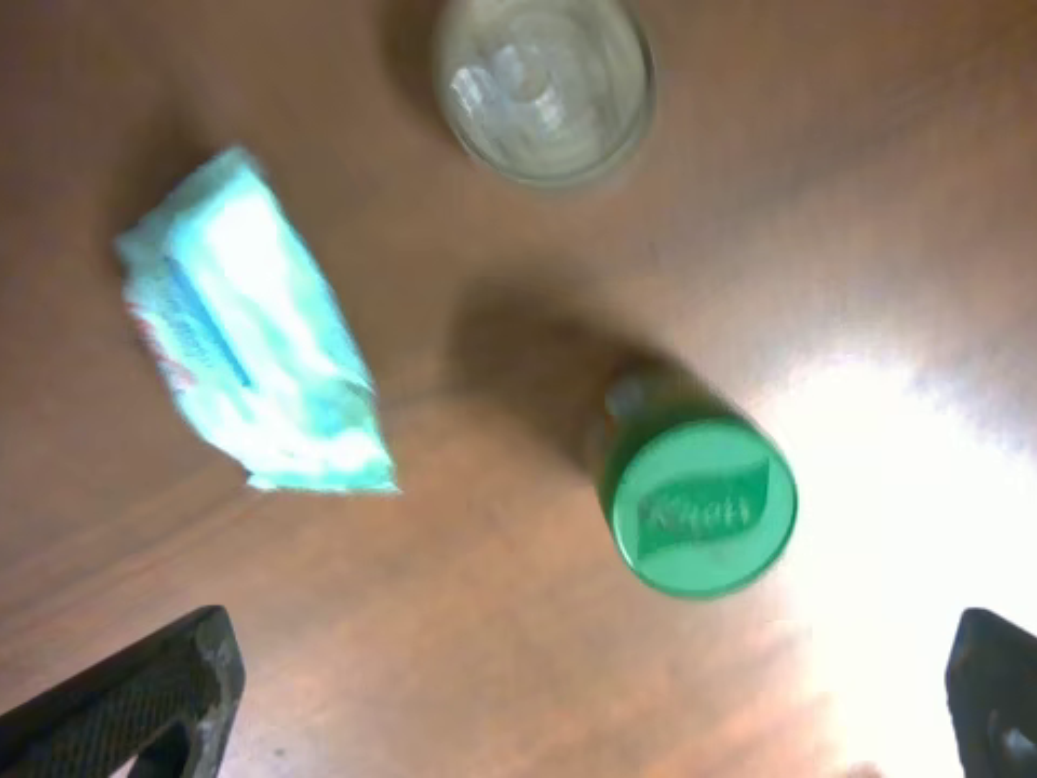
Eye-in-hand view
Which side of the pale green wipes pack located at x=227, y=292 is the midpoint between the can located at x=694, y=474 and the pale green wipes pack located at x=227, y=292, right or left?
A. right
B. left
Answer: A
If you covered the right half of this photo with your hand, would most of the pale green wipes pack located at x=227, y=292 still be visible?
A. yes
B. no
Answer: A
If a scanner read this picture from top to bottom, which of the pale green wipes pack located at x=227, y=292 or the can located at x=694, y=474 would get scanned first?
A. the pale green wipes pack
B. the can
Answer: A
If pixel rows were numbered from the bottom of the photo upward, which of the can located at x=694, y=474 or the pale green wipes pack located at x=227, y=292 would sit on a higher-numbered row?
A. the pale green wipes pack
B. the can
Answer: A
